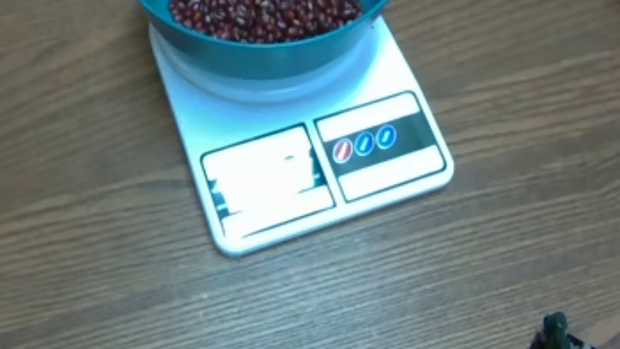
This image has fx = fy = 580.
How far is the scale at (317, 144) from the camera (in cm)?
37.0
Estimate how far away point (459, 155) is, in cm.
36.9
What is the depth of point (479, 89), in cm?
39.0
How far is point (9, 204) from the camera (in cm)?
35.5
